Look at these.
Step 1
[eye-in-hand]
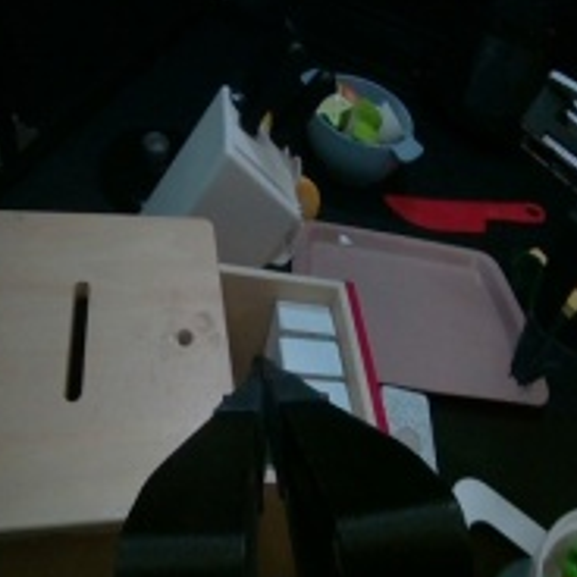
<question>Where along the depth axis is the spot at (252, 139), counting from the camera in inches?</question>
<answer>13.2 inches</answer>
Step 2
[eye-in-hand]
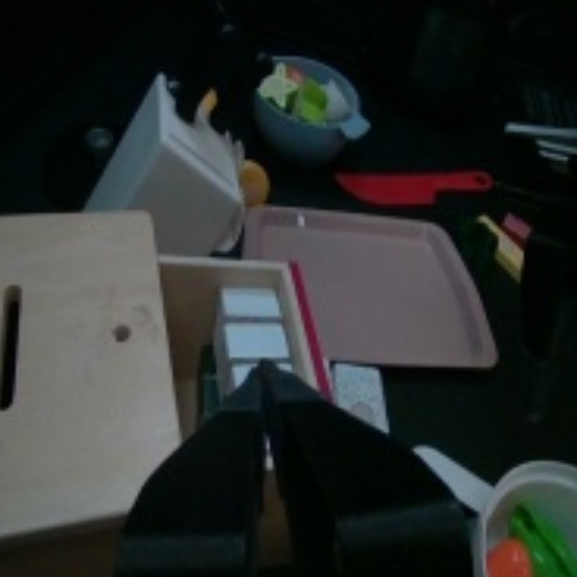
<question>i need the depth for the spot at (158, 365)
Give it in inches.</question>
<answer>9.1 inches</answer>
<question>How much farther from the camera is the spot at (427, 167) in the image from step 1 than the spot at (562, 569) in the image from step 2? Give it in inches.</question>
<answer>13.2 inches</answer>
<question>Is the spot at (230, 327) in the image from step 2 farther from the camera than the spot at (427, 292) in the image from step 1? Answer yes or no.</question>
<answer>no</answer>
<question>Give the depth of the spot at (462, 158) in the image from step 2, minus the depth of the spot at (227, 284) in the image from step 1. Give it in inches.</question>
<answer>13.0 inches</answer>
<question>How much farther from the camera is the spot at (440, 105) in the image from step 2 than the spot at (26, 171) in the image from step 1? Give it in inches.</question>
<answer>7.8 inches</answer>
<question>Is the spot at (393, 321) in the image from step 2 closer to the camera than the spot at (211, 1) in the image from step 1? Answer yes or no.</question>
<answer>yes</answer>
